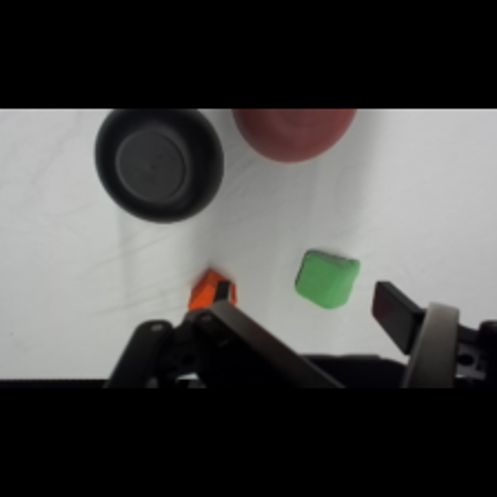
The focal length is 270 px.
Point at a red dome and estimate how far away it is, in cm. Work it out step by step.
Pixel: (293, 132)
Edge pixels: (242, 135), (342, 135)
Span in pixels = 342 - 242 = 100 px
True span ~ 13.8 cm
Distance from the camera = focal length * true span / span in pixels = 270 * 13.8 / 100 = 37.3 cm
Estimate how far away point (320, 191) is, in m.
0.420
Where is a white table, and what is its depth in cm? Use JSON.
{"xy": [444, 200], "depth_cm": 44.1}
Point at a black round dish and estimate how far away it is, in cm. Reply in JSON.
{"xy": [160, 165], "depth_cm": 32.8}
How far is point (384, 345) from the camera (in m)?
0.535
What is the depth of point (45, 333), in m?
0.466
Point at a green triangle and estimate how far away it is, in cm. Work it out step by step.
Pixel: (327, 278)
Edge pixels: (301, 270), (351, 287)
Span in pixels = sqrt((351 - 301)**2 + (287 - 270)**2) = 53 px
True span ~ 8.7 cm
Distance from the camera = focal length * true span / span in pixels = 270 * 8.7 / 53 = 44.3 cm
